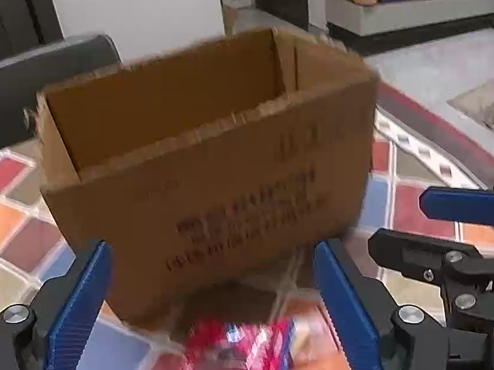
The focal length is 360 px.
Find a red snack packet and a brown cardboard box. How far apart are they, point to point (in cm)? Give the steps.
Red snack packet: pixel (222, 353), depth ≈ 21.8 cm
Brown cardboard box: pixel (209, 158), depth ≈ 20.0 cm
Offset in the image plane ≈ 13.4 cm
Depth offset = 21.8 - 20.0 = 1.8 cm
Straight-line distance = √(offset in the image plane² + depth offset²) = √(13.4² + 1.8²) = 13.5 cm
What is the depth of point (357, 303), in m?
0.080
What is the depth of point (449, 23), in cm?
228.7
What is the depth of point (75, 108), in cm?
30.0
